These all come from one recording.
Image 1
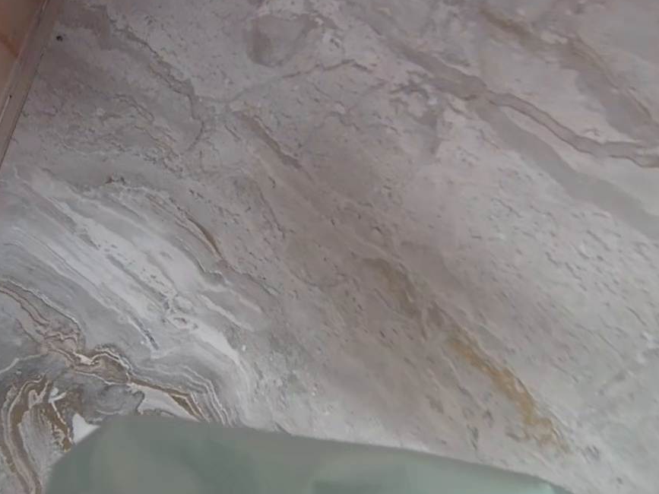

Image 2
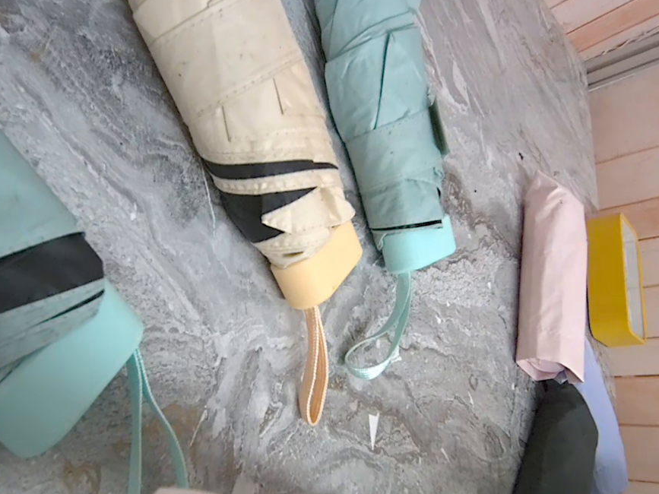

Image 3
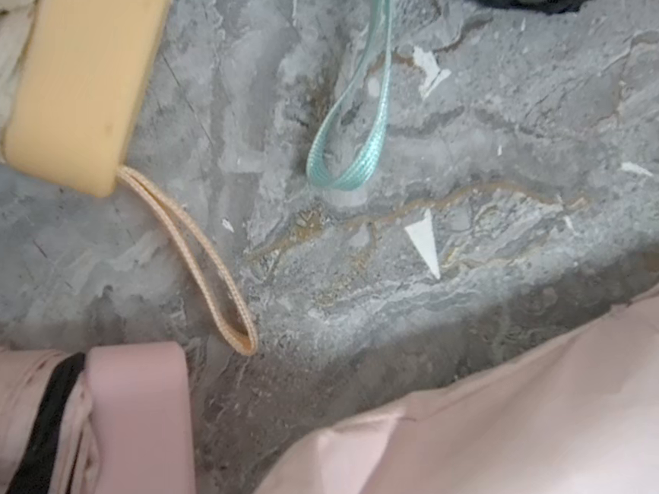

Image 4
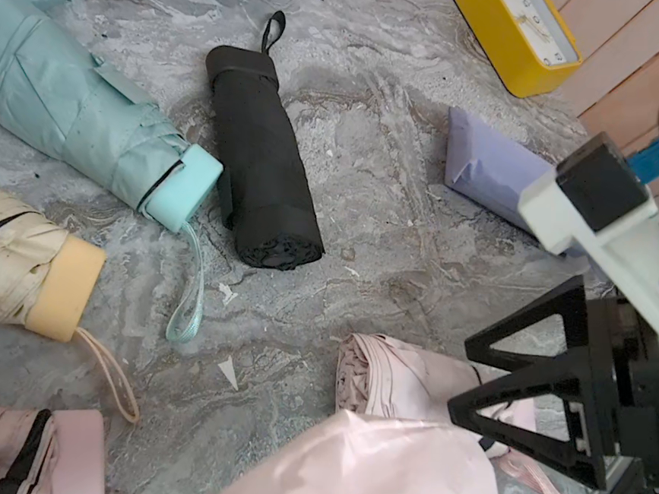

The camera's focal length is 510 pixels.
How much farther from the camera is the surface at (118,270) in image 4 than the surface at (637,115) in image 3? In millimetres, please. 108 mm
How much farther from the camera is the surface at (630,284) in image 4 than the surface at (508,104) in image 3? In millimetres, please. 62 mm
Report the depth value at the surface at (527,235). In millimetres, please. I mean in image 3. about 174 mm
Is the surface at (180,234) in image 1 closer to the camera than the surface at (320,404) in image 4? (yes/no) yes
